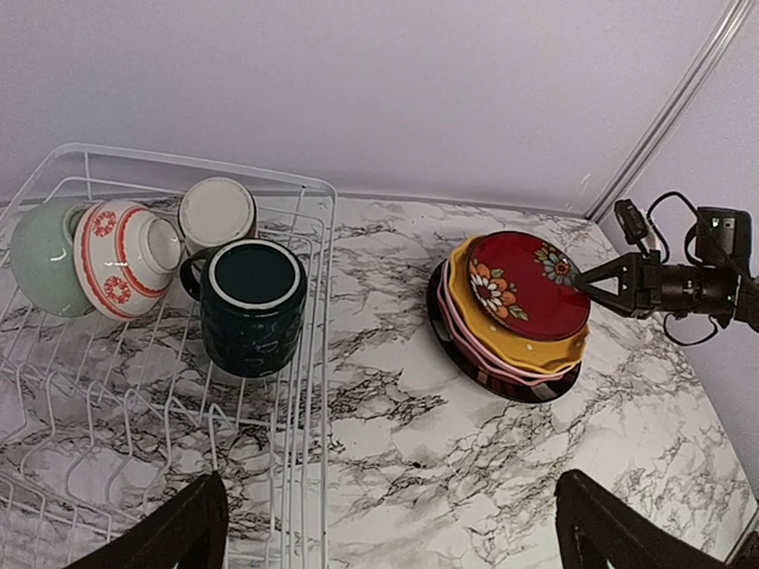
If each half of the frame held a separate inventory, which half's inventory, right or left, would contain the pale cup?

left

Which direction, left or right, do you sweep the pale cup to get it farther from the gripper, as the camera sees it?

left

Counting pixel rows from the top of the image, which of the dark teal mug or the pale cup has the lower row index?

the pale cup

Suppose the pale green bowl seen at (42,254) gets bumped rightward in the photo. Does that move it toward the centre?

yes

